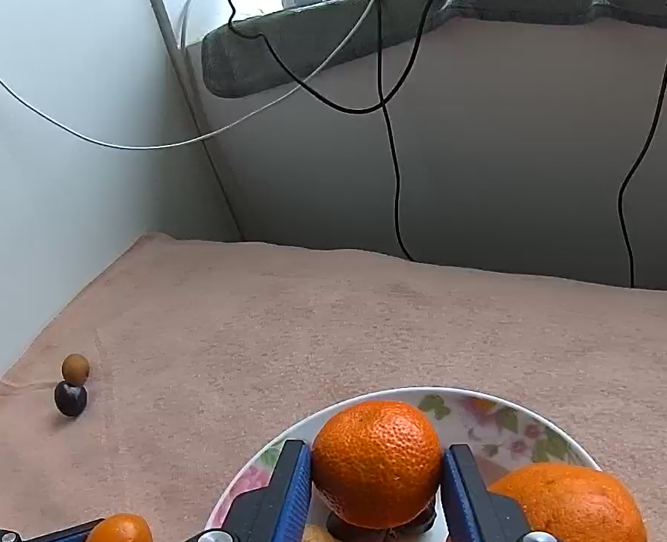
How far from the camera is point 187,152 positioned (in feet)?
1.844

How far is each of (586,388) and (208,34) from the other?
0.512 metres

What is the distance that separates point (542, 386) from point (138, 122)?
1.618 feet

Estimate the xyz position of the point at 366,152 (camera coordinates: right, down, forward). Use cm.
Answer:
(3.2, -12.1, 46.1)

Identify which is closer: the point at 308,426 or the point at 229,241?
the point at 308,426

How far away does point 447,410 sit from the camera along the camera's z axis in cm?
20.1

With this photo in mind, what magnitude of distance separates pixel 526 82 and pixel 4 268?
49.9 centimetres

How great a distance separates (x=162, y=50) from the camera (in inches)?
19.58

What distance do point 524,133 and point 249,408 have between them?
31.3 cm

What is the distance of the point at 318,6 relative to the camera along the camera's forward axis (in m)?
0.399

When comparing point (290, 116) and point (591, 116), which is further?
point (290, 116)

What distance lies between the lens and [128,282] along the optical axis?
1.441ft

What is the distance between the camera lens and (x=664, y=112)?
0.941 feet

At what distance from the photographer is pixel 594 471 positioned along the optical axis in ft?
0.384

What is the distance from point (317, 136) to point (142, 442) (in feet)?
1.139

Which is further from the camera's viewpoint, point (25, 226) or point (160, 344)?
point (25, 226)

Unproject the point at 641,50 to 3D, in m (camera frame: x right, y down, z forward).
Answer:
(0.234, -0.186, 0.273)

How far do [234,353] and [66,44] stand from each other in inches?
14.85

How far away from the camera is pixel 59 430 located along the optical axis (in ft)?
0.976

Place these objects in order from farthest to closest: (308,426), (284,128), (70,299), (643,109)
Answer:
(284,128) > (70,299) > (643,109) > (308,426)

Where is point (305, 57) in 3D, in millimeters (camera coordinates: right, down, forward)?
(-31, -216, 430)

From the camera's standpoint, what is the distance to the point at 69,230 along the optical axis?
0.429 metres

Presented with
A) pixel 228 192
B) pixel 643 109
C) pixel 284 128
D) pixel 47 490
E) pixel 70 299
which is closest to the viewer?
pixel 47 490
